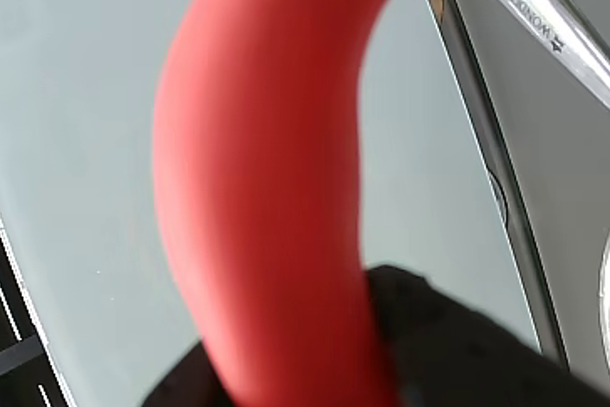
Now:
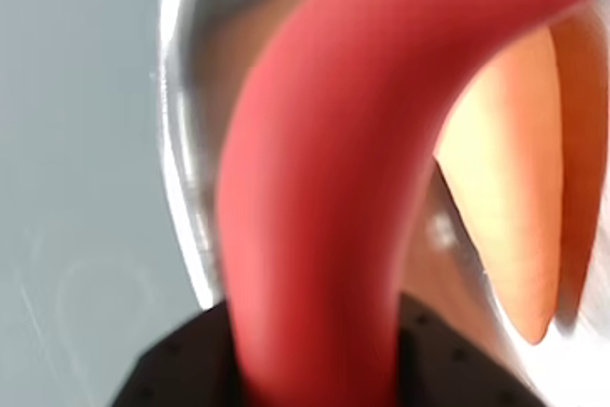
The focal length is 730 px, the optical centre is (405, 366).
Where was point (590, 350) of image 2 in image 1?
out of view
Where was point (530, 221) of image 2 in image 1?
out of view
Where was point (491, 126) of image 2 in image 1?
out of view
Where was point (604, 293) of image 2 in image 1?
out of view
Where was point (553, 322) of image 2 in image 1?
out of view
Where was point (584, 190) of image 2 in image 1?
out of view
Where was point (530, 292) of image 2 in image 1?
out of view
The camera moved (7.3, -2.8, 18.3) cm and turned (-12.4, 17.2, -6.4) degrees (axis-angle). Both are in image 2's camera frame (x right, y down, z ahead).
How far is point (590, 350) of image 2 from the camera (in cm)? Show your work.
Same point in image 1: out of view, so can't triangulate
Estimated depth ~ 23.1 cm
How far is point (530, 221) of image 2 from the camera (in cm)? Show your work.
Same point in image 1: out of view, so can't triangulate
Estimated depth ~ 20.3 cm
